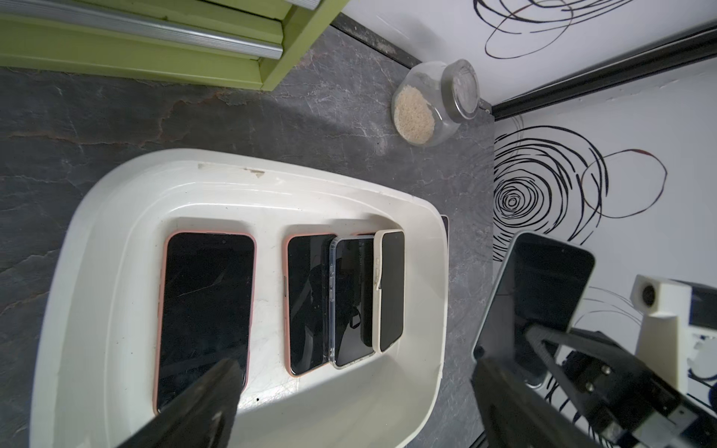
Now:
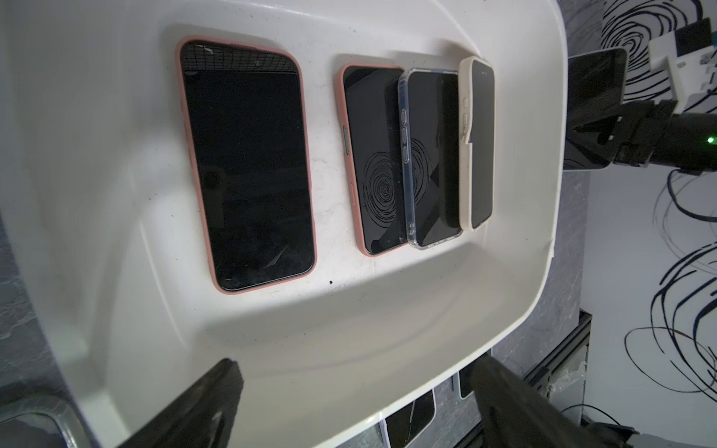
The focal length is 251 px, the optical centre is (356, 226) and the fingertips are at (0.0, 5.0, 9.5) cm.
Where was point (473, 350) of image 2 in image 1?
out of view
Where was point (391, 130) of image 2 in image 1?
[322, 277]
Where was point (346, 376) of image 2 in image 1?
out of view
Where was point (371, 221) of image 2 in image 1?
[298, 346]
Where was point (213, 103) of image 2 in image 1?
[185, 271]
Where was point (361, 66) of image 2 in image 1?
[303, 235]
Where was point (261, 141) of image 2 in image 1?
[217, 292]
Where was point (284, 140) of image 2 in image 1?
[235, 291]
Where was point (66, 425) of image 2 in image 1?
out of view
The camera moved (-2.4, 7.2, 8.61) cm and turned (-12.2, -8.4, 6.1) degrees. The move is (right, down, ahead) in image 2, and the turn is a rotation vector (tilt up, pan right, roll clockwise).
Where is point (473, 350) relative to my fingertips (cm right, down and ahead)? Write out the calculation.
Match in image 1: out of view, so can't triangulate
Depth by eye ≈ 20.9 cm
Right of the camera ≈ 9.8 cm
Down from the camera ≈ 9.7 cm
From the fingertips = (right, down, depth) − fingertips = (9.8, 9.7, 20.9) − (0.0, 5.0, 9.5) = (9.8, 4.7, 11.4) cm
Is that point where the fingertips would close? no
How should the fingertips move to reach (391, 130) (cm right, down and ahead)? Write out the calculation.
Match in image 1: (322, 277)
Lens distortion: small, but non-square pixels can throw off triangulation
Depth by eye ≈ 21.6 cm
Right of the camera ≈ 3.0 cm
Down from the camera ≈ -7.7 cm
From the fingertips = (right, down, depth) − fingertips = (3.0, -7.7, 21.6) − (0.0, 5.0, 9.5) = (3.0, -12.7, 12.1) cm
Is that point where the fingertips would close? no
